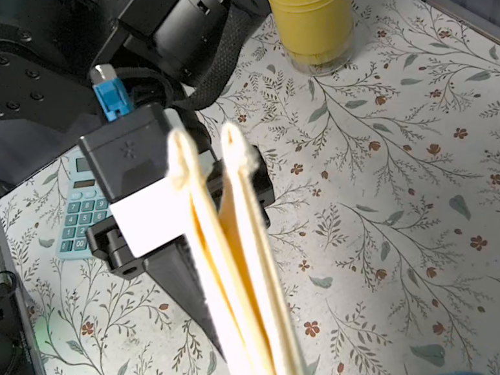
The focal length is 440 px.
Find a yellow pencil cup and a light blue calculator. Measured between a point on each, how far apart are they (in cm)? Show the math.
Yellow pencil cup: at (310, 2), depth ≈ 54.1 cm
Light blue calculator: at (85, 199), depth ≈ 59.5 cm
Offset across the image ≈ 38.2 cm
Depth offset = 59.5 − 54.1 = 5.4 cm
Straight-line distance = √(offset across the image² + depth offset²) = √(38.2² + 5.4²) = 38.6 cm
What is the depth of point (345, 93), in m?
0.622
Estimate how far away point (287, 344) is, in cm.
7.8
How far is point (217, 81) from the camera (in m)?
0.252
